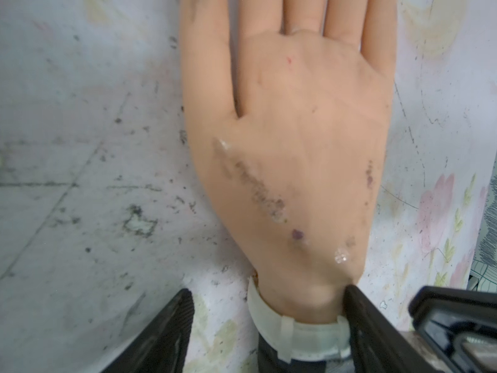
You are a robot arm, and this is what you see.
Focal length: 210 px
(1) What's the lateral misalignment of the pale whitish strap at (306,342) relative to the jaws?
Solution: 1.6cm right
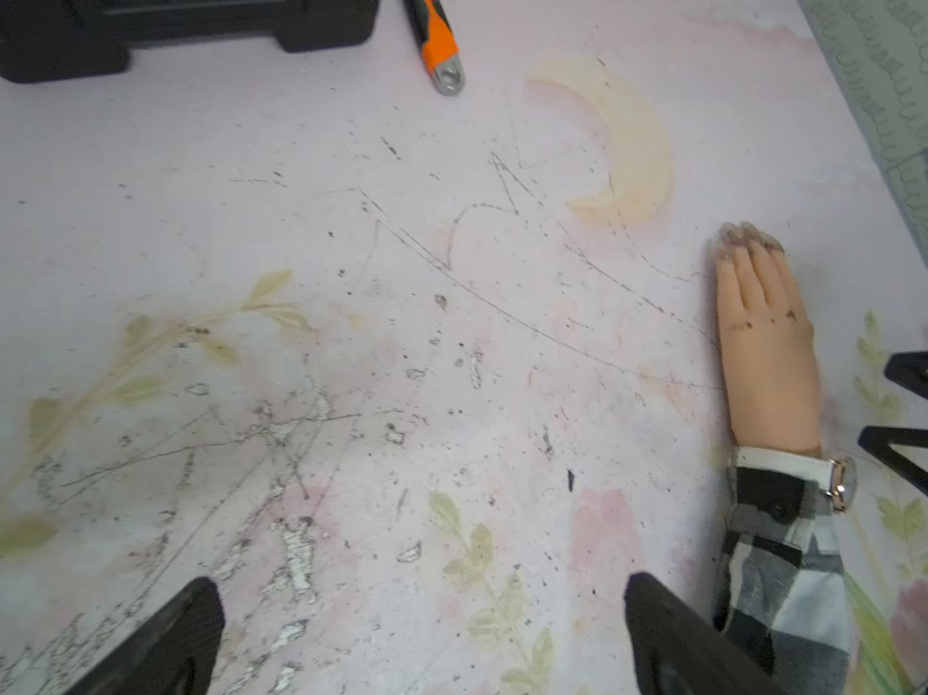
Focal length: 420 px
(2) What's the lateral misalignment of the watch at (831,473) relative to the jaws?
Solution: 26.6cm right
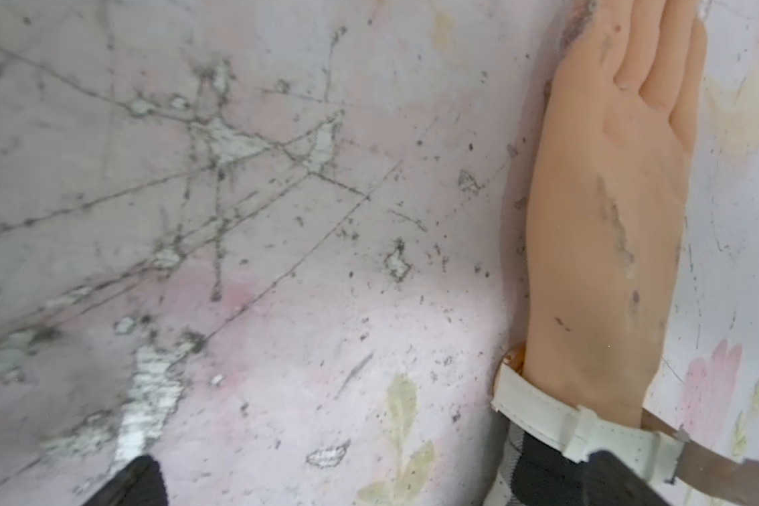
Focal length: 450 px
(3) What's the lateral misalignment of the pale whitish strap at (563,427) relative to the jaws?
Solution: 6.4cm right
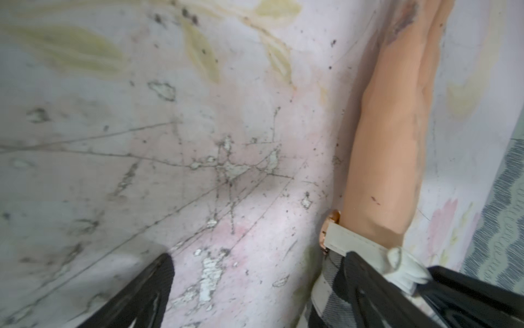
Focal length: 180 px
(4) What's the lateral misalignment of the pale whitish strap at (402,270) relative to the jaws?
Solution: 7.9cm right
